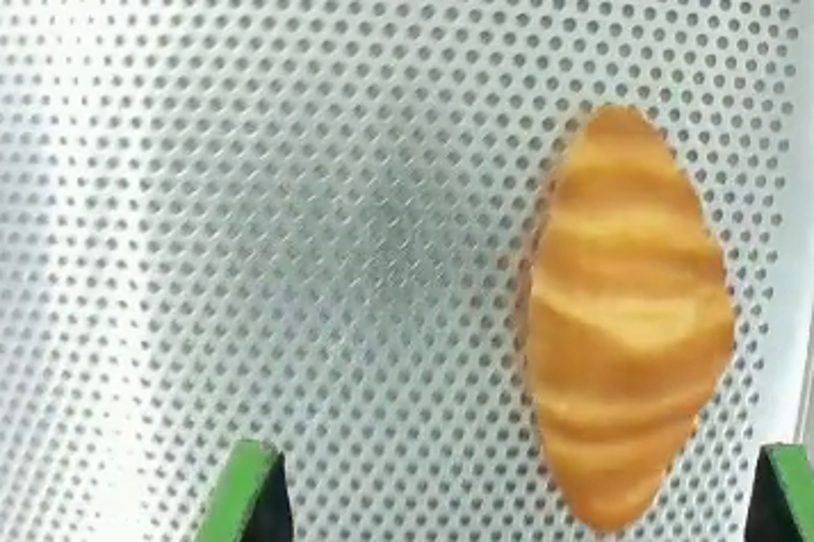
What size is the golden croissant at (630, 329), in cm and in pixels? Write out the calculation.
True span ≈ 14.1 cm
Edge pixels: (630, 108), (630, 522)
Span in pixels = 522 − 108 = 414 px
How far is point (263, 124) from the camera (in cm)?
26.8
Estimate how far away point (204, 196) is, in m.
0.268
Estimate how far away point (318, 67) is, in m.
0.272
